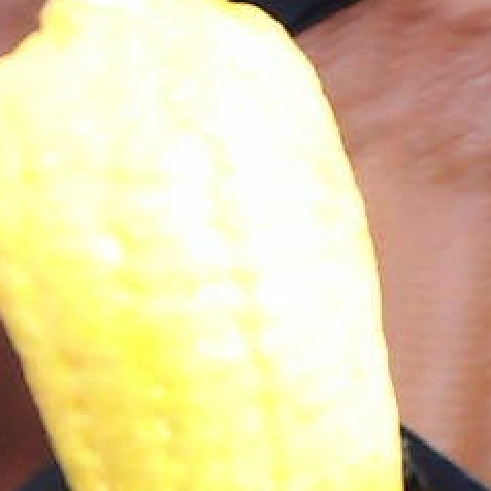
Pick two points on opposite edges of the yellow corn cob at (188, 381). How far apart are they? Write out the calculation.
True span ≈ 3.6 cm
Edges: (40, 411), (384, 342)
Apparent span = sqrt((384 - 40)^2 + (411 - 342)^2) = 351 px
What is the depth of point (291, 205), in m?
0.088
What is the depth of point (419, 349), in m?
0.298
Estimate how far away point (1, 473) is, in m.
0.257
